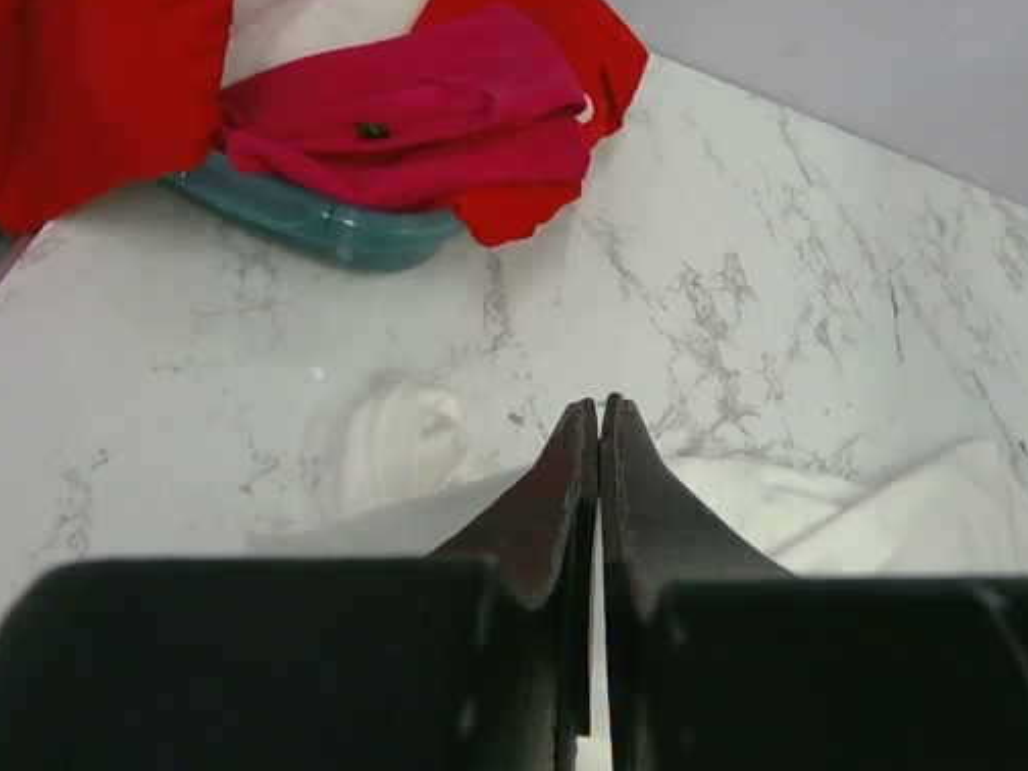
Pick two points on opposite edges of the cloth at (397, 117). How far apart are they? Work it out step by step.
Actual span ≈ 19.5 cm
Edge pixels: (226, 148), (575, 85)
Span in the image = sqrt((575 - 226)^2 + (148 - 85)^2) = 355 px
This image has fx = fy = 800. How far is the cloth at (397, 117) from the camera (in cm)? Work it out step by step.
Distance from the camera = focal length * actual span / span in the image = 800 * 19.5 / 355 = 43.9 cm
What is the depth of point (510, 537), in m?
0.084
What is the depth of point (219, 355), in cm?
44.5
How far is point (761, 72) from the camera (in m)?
0.762
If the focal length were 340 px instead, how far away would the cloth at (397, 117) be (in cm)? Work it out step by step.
Distance from the camera = focal length * actual span / span in the image = 340 * 19.5 / 355 = 18.7 cm
